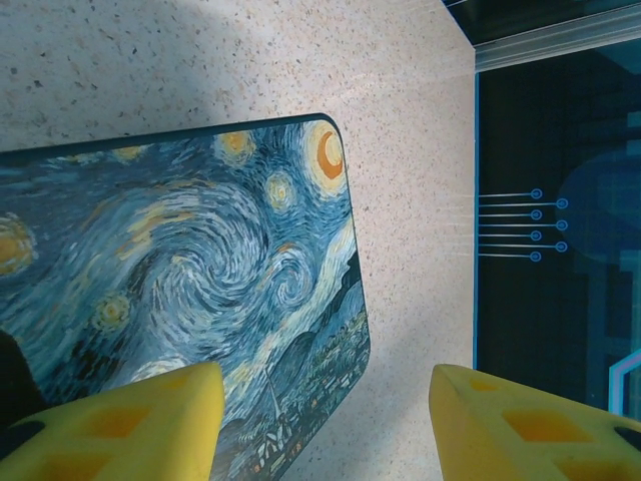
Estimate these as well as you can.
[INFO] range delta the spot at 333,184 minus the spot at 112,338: 76 millimeters
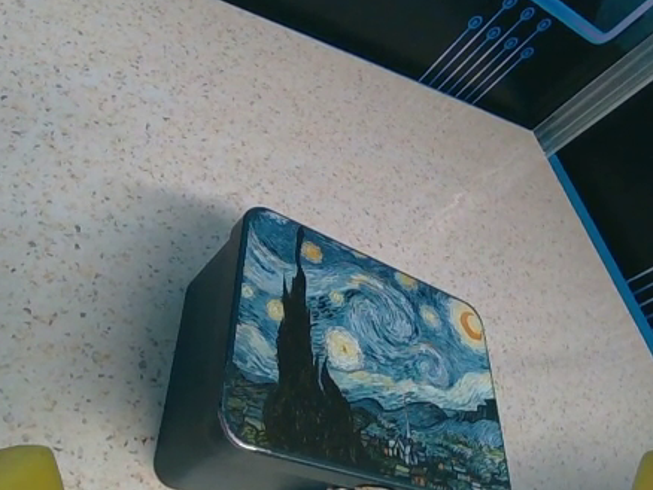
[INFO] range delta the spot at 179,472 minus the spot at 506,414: -202 millimeters
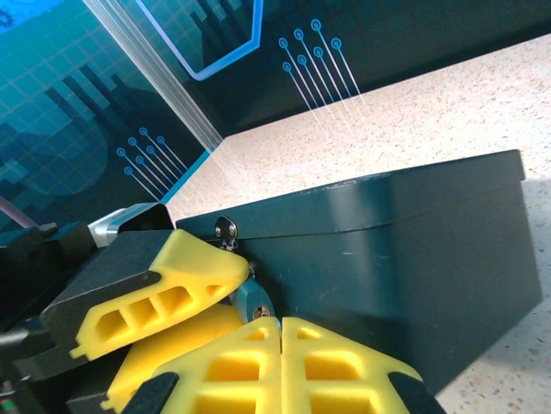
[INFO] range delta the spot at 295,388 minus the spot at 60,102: -603 millimeters
